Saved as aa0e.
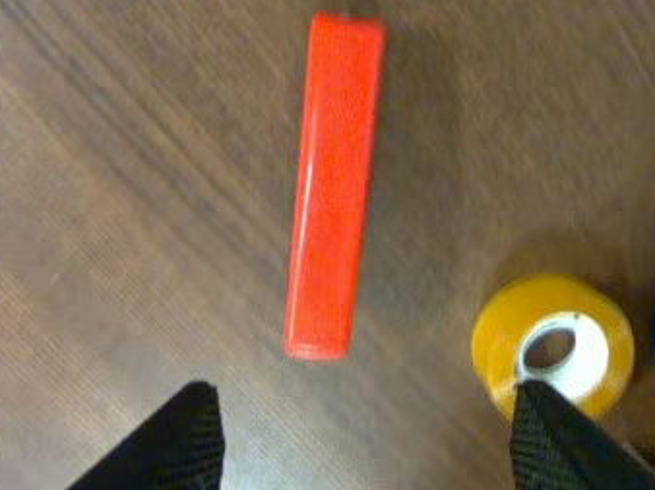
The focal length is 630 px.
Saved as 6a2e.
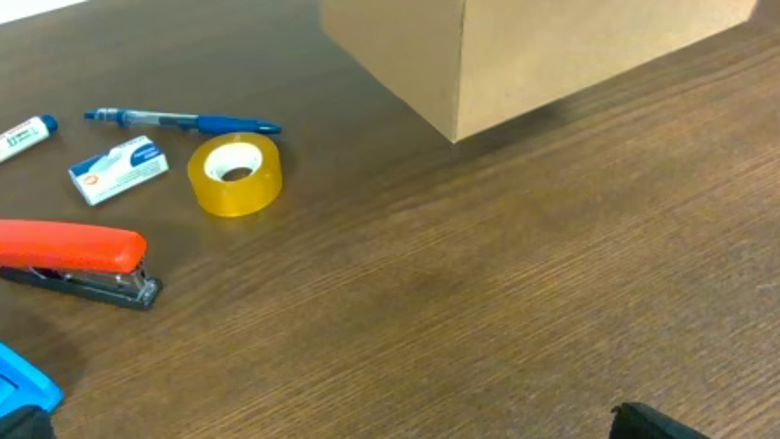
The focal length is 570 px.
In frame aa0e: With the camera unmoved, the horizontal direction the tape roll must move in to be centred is left.
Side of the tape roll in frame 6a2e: left.
